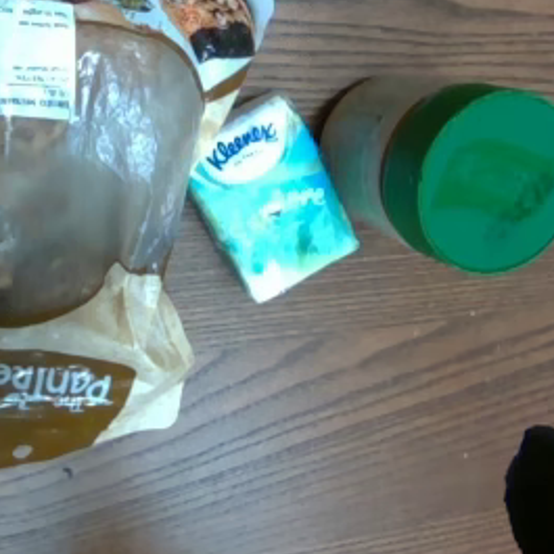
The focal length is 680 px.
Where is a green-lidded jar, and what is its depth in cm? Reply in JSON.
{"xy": [456, 162], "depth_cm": 23.0}
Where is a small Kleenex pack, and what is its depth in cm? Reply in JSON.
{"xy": [260, 185], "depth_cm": 27.5}
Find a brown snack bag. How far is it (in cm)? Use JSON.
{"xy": [51, 63], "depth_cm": 22.1}
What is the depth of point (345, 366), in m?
0.338
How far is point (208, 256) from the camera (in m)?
0.307
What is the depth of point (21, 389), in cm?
25.7
